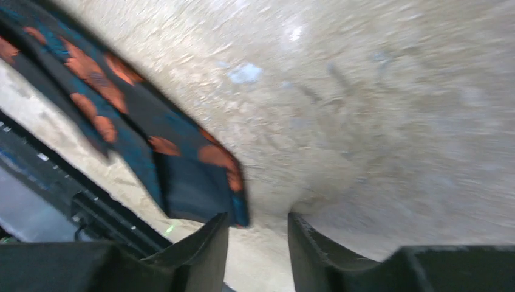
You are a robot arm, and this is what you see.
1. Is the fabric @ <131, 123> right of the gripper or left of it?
Looks like left.
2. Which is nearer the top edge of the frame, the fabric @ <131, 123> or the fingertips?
The fabric @ <131, 123> is nearer the top of the frame than the fingertips.
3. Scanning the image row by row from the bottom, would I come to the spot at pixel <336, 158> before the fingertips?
No.
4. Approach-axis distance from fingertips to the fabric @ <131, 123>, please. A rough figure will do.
The fabric @ <131, 123> is 4 centimeters ahead.
